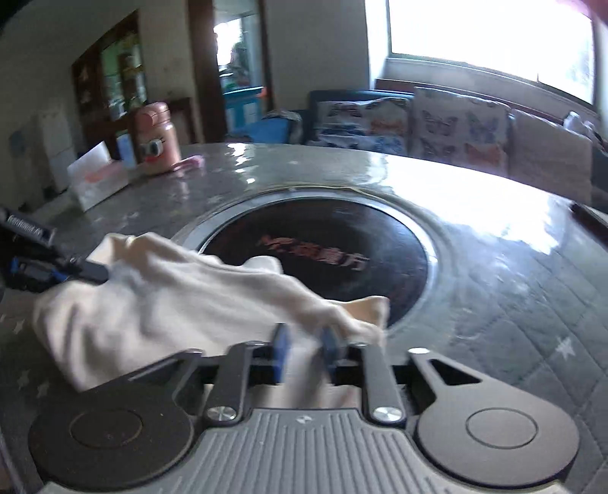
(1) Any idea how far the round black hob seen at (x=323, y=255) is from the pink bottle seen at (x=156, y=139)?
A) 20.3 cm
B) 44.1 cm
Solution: B)
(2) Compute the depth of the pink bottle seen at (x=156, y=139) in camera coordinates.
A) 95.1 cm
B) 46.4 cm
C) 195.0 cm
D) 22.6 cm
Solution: B)
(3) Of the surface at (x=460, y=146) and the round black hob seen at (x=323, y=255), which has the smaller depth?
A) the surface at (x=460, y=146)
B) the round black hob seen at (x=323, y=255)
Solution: B)
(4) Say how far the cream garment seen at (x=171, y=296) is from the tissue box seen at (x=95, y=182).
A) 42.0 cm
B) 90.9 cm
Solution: A)
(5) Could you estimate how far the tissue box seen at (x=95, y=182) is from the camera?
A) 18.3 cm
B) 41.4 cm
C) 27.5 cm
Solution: B)
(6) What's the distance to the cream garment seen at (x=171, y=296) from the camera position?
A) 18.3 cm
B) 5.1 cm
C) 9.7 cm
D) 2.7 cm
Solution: A)
